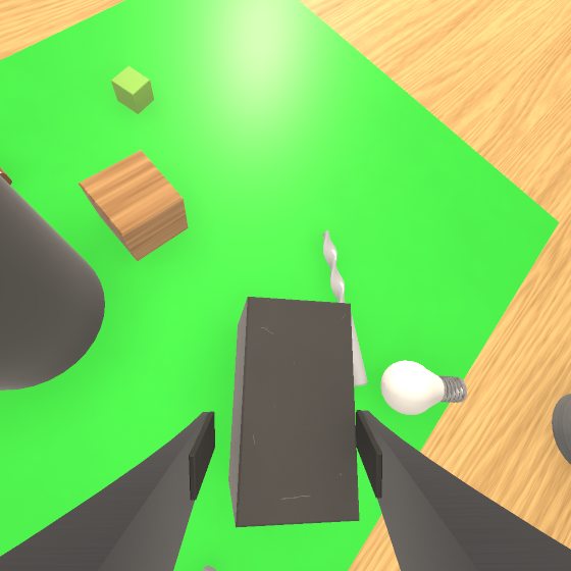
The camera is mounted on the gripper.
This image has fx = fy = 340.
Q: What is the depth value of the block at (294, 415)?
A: 14.6 centimeters
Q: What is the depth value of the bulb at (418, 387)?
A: 20.5 centimeters
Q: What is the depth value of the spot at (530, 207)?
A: 31.2 centimeters
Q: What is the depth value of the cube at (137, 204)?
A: 19.6 centimeters
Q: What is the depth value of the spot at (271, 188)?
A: 26.5 centimeters
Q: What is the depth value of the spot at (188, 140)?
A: 26.2 centimeters
